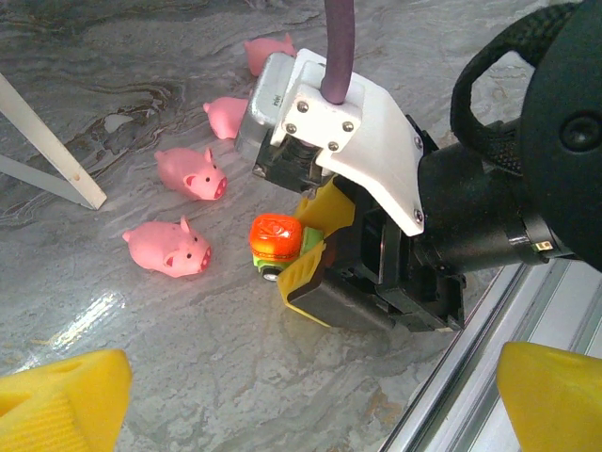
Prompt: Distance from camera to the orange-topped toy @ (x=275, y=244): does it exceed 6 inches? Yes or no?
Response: Yes.

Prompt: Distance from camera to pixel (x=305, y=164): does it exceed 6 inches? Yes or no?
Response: No.

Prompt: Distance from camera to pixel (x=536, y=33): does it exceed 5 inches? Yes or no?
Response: No.

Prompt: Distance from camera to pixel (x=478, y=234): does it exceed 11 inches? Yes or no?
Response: No.

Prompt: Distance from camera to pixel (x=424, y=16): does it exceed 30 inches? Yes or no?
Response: No.

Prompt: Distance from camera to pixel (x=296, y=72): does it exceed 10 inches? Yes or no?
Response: No.

